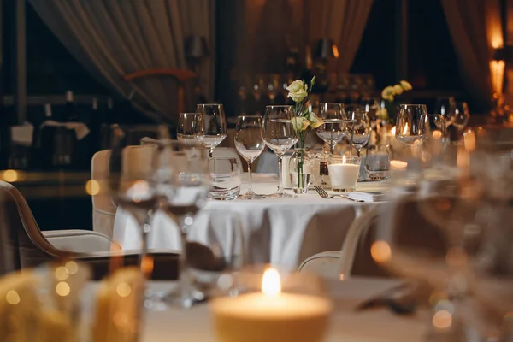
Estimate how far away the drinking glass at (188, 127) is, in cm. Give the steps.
Edge pixels: (190, 112), (190, 142)
Physical size ~ 10.7 cm
Size in the image = 142 - 112 = 30 px
Focal length ~ 800 px
Distance = focal length * physical size / size in the image = 800 * 10.7 / 30 = 285.3 cm
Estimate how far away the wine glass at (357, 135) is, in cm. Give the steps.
Edge pixels: (359, 109), (359, 157)
Physical size ~ 17.9 cm
Size in the image = 157 - 109 = 48 px
Distance = focal length * physical size / size in the image = 800 * 17.9 / 48 = 298.3 cm
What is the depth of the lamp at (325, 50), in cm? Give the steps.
Edge pixels: (312, 53), (339, 53)
Physical size ~ 26.4 cm
Size in the image = 339 - 312 = 27 px
Distance = focal length * physical size / size in the image = 800 * 26.4 / 27 = 782.2 cm
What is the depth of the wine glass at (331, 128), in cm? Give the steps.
Edge pixels: (335, 103), (331, 154)
Physical size ~ 18.9 cm
Size in the image = sqrt((335 - 331)**2 + (154 - 103)**2) = 51 px
Distance = focal length * physical size / size in the image = 800 * 18.9 / 51 = 296.5 cm
